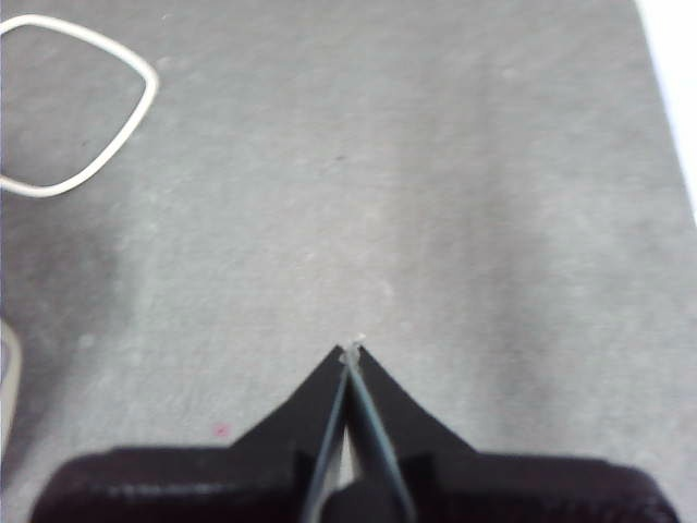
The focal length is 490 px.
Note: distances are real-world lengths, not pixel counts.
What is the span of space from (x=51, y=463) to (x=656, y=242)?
0.56m

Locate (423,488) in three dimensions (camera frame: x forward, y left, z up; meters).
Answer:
(0.062, -0.008, -0.029)

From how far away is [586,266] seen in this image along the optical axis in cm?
47.1

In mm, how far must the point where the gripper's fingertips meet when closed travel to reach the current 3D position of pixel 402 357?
286

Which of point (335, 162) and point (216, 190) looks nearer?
point (216, 190)

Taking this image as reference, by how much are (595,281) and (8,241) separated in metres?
0.51

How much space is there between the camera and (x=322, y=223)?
17.34 inches

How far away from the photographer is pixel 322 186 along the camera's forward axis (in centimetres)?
45.3

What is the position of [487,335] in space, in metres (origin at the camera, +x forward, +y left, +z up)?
(0.431, -0.114, -0.066)

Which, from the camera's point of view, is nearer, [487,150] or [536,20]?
[487,150]

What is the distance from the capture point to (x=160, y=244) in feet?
1.34

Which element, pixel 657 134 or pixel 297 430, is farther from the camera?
pixel 657 134

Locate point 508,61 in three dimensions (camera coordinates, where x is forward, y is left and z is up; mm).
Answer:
(542, -166, 218)

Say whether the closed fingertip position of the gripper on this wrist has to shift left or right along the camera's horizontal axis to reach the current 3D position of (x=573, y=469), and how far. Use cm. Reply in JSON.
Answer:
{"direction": "right", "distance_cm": 2.5}

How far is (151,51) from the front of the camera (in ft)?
1.54

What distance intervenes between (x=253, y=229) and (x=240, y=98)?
0.444ft

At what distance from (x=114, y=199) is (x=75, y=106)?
0.10 m

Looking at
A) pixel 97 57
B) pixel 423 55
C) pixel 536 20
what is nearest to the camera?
pixel 97 57

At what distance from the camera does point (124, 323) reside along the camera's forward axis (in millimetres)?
384

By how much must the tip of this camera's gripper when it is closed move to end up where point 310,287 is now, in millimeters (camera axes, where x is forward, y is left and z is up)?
(285, 40, 3)

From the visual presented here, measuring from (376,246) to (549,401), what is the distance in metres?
0.20

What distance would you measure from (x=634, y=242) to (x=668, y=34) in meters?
0.30

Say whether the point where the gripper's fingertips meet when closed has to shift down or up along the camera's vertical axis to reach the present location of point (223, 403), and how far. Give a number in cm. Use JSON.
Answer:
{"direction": "down", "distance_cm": 8.4}

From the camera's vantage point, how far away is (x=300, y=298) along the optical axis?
41.4 cm

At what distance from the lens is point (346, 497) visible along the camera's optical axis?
99 millimetres

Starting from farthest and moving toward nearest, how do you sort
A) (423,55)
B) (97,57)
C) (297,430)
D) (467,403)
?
(423,55) > (97,57) > (467,403) > (297,430)

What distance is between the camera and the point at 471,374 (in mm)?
417
